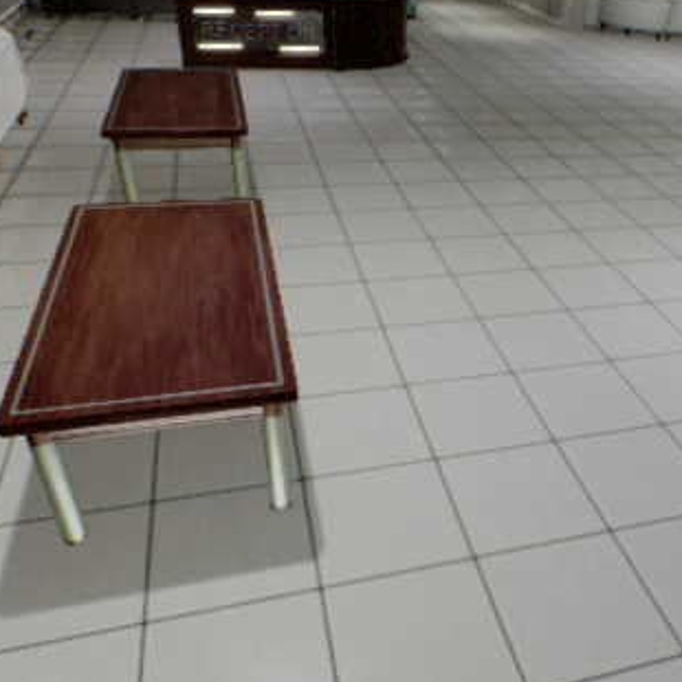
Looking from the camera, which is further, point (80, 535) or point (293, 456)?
point (293, 456)

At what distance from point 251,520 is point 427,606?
69 cm

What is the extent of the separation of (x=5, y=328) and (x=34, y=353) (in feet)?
4.34

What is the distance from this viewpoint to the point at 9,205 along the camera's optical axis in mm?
4858

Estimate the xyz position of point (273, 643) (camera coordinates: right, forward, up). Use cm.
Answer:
(-18, 204, -87)

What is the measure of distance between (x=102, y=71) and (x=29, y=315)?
510 cm

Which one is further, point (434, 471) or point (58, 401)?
point (434, 471)

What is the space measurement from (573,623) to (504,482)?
632 mm

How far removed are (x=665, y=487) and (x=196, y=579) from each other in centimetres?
167

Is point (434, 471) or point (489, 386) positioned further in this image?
point (489, 386)

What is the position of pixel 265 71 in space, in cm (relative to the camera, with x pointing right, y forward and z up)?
(-74, 822, 294)

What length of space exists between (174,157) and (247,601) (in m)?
4.22

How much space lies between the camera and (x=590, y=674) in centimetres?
186

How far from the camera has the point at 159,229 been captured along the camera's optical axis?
3194 millimetres

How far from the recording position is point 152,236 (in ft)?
10.3

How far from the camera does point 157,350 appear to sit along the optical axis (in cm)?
239

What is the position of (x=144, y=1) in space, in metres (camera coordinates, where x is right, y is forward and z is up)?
(-2.48, 10.34, 4.50)

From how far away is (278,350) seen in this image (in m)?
2.36

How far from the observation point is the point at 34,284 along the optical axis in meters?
3.95

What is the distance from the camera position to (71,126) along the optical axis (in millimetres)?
6306

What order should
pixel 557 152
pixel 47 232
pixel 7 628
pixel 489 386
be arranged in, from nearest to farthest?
pixel 7 628
pixel 489 386
pixel 47 232
pixel 557 152

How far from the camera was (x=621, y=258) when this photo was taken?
415 centimetres

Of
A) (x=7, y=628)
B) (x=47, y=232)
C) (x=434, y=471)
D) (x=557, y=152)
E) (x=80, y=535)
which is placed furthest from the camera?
(x=557, y=152)
